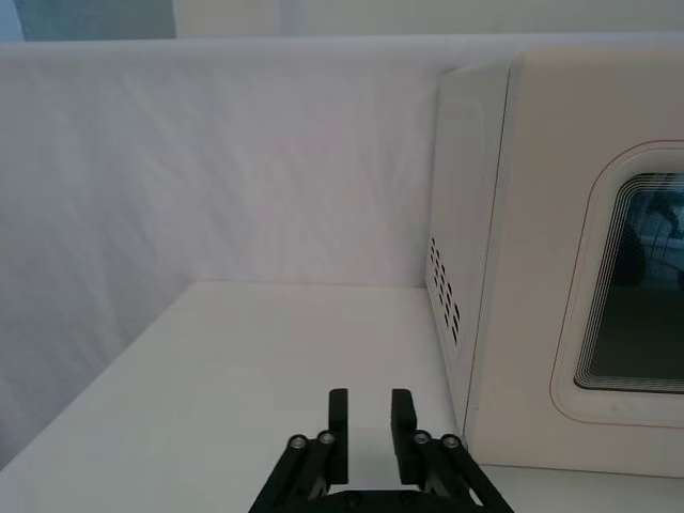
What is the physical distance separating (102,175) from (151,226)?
81mm

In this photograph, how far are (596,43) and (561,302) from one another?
1.185 ft

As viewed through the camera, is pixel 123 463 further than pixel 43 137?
No

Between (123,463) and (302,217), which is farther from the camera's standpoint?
(302,217)

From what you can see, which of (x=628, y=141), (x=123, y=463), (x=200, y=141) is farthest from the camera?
(x=200, y=141)

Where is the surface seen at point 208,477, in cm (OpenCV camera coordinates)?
(-8.5, 13.8, 26.2)

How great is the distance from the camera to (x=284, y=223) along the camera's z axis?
51.7 centimetres

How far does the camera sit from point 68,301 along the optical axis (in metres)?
0.578

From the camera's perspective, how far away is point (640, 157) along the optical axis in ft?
0.614

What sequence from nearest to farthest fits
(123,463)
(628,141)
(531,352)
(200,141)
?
(628,141) < (531,352) < (123,463) < (200,141)

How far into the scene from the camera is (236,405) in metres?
0.324

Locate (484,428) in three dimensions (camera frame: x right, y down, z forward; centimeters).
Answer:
(8.1, 10.0, 24.6)

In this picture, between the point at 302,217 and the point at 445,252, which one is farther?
the point at 302,217

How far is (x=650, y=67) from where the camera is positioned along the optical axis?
0.571 feet

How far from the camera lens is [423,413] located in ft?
1.037

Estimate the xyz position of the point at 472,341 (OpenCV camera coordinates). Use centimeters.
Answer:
(7.2, 4.9, 24.2)

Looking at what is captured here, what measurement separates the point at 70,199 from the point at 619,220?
1.888 ft

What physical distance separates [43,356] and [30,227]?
204mm

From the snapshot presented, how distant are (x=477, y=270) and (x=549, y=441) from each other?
111mm

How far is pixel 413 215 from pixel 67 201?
0.428 meters

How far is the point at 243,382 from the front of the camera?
1.152 feet

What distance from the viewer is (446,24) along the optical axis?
0.525 metres

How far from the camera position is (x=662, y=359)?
0.228 meters
